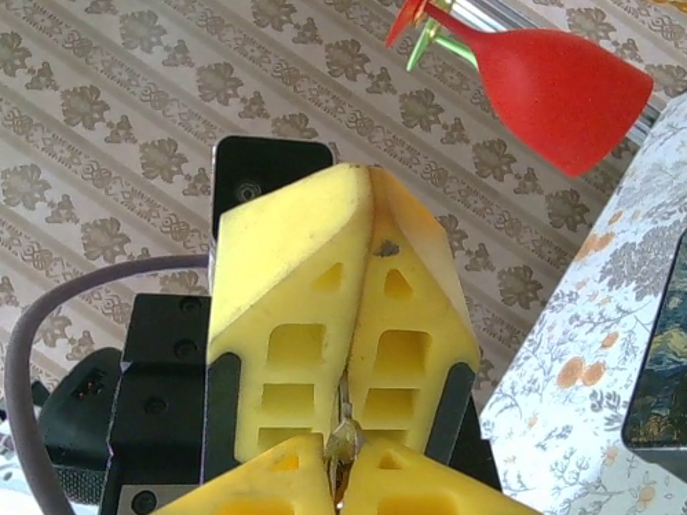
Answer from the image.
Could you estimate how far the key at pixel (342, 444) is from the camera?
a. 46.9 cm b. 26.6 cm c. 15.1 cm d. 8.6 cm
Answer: d
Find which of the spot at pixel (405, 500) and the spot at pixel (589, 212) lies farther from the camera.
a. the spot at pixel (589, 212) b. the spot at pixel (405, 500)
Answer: a
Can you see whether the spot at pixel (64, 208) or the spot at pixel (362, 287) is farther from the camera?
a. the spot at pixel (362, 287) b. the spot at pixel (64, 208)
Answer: b
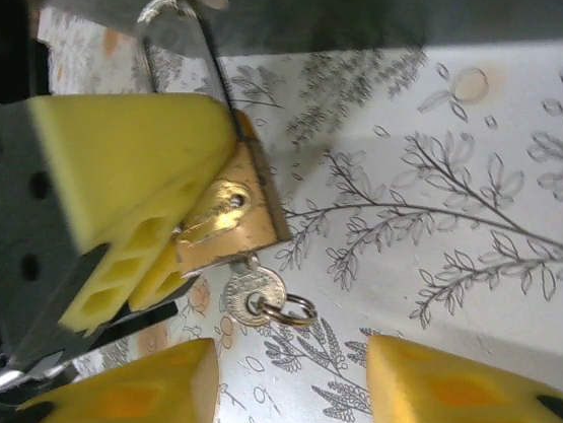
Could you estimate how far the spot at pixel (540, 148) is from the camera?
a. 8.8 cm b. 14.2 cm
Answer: a
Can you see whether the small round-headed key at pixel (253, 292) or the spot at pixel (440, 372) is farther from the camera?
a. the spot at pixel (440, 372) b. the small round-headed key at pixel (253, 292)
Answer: b
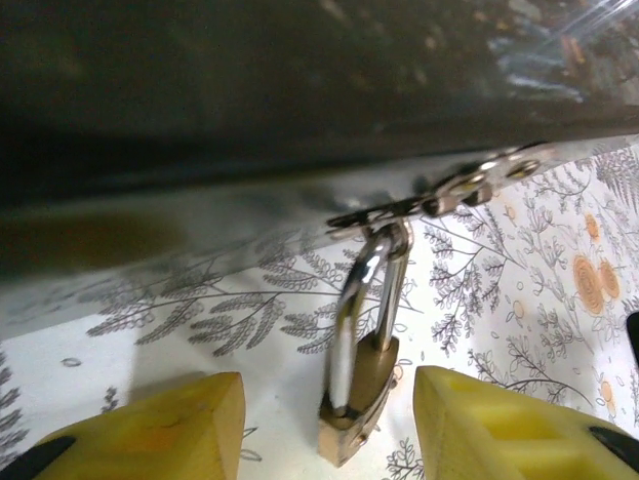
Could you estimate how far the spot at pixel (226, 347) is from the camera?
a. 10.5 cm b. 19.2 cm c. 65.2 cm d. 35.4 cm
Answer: a
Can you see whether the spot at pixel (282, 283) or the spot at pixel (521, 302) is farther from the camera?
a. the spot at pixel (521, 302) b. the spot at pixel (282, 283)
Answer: a
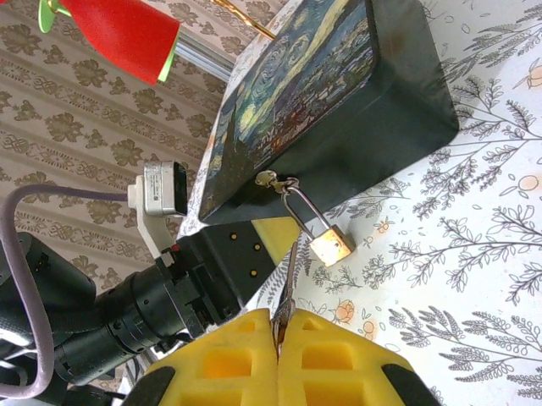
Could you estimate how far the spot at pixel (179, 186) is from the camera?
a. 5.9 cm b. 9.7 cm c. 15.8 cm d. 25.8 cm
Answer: d
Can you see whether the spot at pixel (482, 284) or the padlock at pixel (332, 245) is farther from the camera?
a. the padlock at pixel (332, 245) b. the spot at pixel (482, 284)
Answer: a
